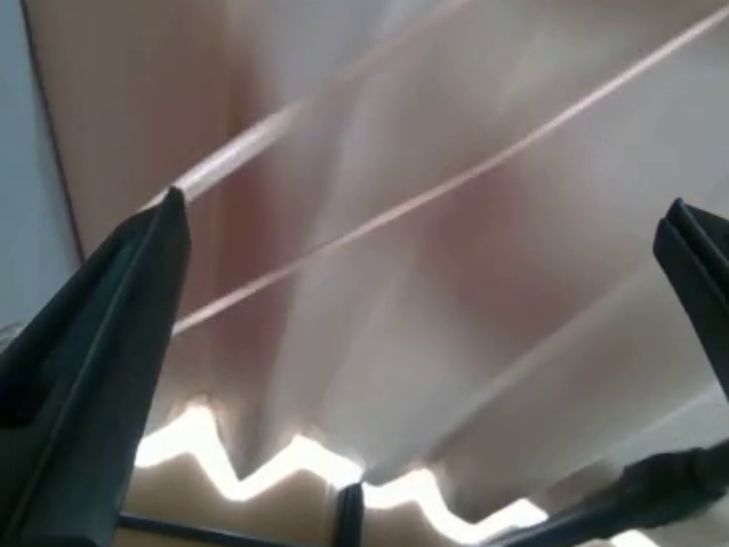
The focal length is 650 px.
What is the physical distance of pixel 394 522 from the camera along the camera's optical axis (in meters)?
1.055

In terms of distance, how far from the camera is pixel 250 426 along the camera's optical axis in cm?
99.9

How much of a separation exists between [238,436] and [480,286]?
20.78 inches

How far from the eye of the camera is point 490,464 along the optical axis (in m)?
0.973

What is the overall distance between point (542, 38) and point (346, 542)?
2.746ft

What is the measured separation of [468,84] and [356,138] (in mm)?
98

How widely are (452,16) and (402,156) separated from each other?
0.131 meters

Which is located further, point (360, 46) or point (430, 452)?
point (430, 452)

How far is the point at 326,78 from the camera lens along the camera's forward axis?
44.7 cm

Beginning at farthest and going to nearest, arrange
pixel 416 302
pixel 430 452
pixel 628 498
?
pixel 430 452 → pixel 416 302 → pixel 628 498

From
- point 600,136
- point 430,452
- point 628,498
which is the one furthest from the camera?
point 430,452

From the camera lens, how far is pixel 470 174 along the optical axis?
50.9 centimetres

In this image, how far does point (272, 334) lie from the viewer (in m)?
0.789

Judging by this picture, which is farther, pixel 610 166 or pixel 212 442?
pixel 212 442

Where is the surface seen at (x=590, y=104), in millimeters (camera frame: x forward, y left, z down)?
(437, -156, -116)

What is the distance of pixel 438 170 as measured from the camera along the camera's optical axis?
50.7 cm

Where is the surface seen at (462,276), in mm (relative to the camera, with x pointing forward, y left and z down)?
(637, -98, 3)

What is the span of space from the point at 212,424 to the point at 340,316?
413 millimetres

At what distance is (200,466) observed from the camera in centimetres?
101.3

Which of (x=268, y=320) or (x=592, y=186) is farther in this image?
(x=268, y=320)

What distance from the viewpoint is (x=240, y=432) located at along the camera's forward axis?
100.3cm

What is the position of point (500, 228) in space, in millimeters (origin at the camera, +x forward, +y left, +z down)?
(565, -120, -39)

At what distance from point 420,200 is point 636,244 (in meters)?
0.195
